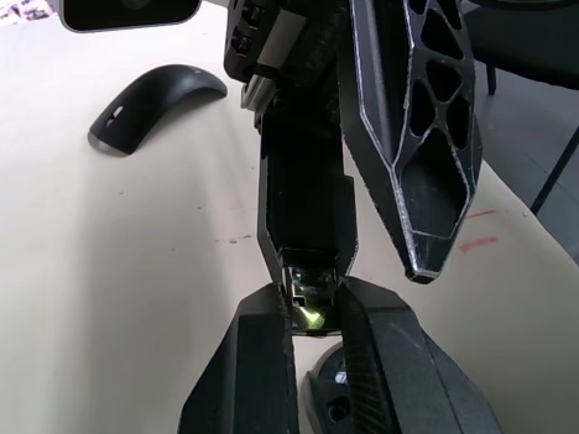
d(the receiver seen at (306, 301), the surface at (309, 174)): 4.4 centimetres
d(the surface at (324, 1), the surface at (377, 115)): 4.5 centimetres
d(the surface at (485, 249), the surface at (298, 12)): 17.5 centimetres
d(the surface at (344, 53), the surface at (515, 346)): 16.6 centimetres
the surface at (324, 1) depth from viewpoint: 11.4 centimetres
